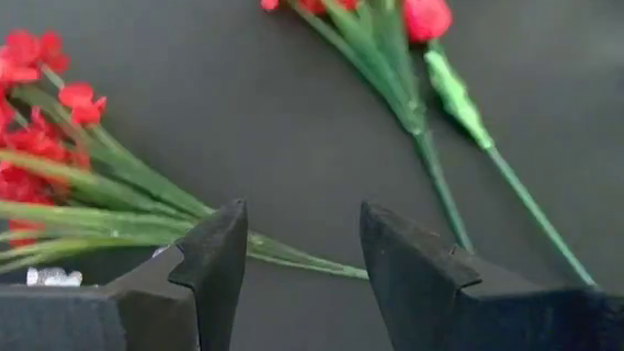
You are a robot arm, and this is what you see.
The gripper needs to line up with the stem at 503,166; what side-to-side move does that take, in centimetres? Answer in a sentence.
For the fingers to line up with the stem at 503,166, the hand should shift 18.4 cm right.
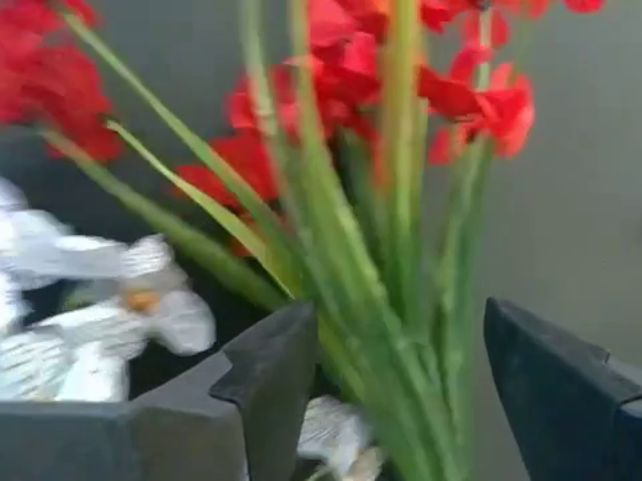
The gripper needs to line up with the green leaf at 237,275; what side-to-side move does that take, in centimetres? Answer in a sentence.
For the fingers to line up with the green leaf at 237,275, the hand should shift 4.4 cm left.
